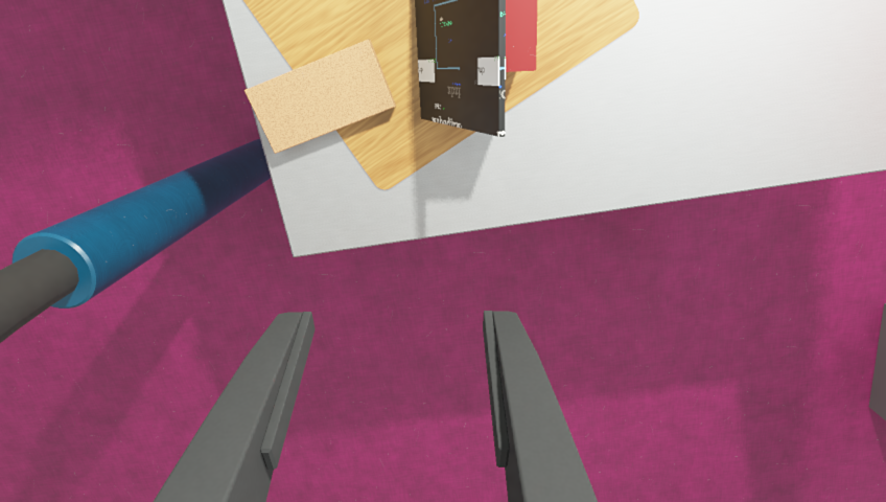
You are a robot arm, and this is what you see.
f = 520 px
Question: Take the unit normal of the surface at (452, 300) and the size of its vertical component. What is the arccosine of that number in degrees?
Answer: 0 degrees

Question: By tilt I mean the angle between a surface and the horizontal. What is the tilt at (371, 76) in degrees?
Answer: 0 degrees

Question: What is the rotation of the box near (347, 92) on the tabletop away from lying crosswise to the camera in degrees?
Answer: 20 degrees

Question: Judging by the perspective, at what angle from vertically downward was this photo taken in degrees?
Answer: 20 degrees

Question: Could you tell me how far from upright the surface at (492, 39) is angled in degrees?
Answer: 24 degrees

